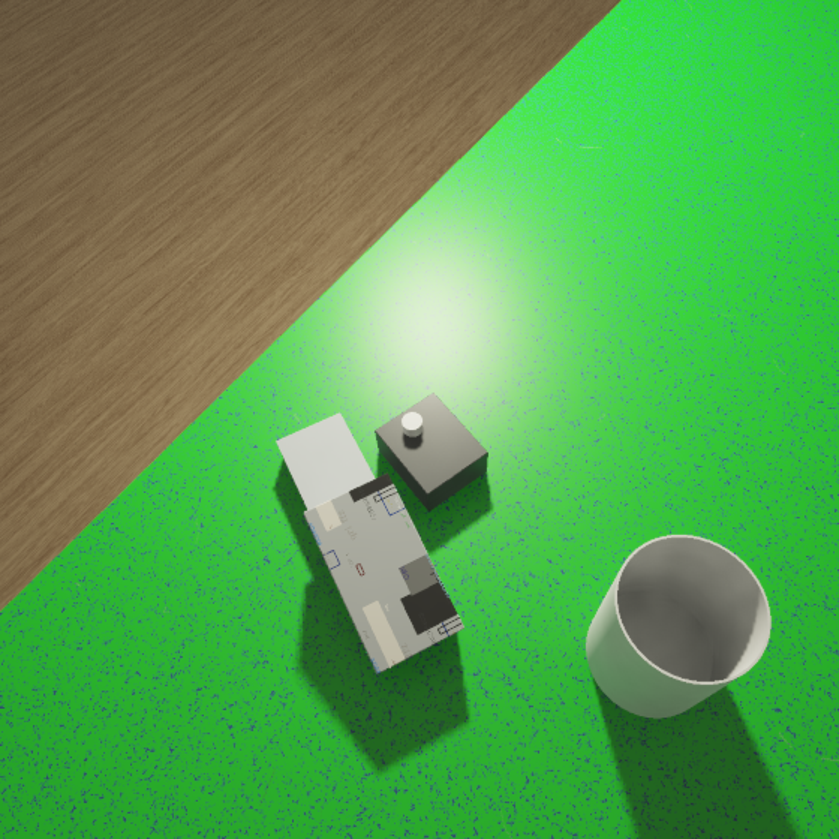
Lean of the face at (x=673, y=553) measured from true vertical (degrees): 0°
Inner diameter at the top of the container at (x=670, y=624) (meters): 0.071 m
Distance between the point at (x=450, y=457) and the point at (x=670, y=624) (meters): 0.168 m
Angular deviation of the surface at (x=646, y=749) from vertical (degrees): 90°
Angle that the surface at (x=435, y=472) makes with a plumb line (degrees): 90°
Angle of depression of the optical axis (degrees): 59°
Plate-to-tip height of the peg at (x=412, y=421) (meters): 0.009 m
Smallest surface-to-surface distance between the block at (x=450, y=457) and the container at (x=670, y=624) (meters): 0.117 m
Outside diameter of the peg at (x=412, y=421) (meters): 0.014 m
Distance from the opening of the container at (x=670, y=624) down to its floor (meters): 0.088 m
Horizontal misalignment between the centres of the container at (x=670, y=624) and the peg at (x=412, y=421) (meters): 0.201 m
